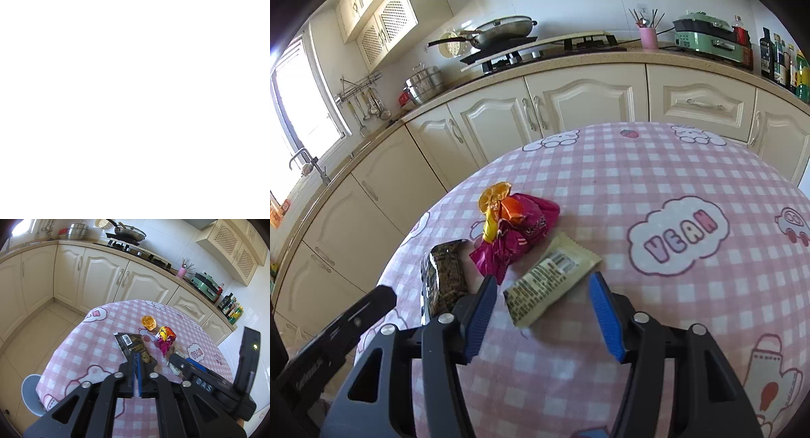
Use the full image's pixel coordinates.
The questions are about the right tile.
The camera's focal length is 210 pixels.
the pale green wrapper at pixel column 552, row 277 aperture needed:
2.7 centimetres.
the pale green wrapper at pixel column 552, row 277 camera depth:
12.6 centimetres.
